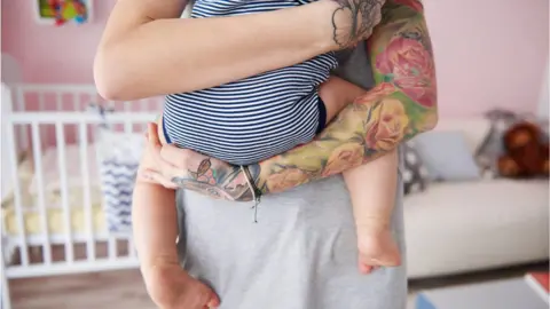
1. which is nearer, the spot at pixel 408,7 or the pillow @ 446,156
the spot at pixel 408,7
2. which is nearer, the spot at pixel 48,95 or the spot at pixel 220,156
the spot at pixel 220,156
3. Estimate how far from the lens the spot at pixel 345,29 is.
approx. 105.6 cm
